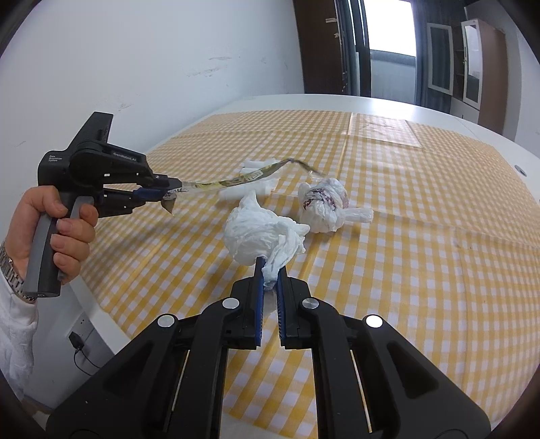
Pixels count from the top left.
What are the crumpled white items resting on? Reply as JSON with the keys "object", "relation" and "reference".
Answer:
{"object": "crumpled white items", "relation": "on", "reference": "yellow and white checked cloth"}
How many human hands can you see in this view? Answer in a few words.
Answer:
One hand
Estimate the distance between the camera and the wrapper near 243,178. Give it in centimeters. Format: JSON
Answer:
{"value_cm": 30.2}
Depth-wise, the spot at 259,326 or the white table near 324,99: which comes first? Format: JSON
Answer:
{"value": "spot at 259,326"}
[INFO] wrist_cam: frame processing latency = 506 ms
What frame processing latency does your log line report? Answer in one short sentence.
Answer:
The log line reports a frame processing latency of 506 ms.
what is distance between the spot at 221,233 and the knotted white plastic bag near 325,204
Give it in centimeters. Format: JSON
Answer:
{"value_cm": 13.5}
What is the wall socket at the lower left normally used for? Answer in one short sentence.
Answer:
It is used to supply electricity to devices that are plugged in.
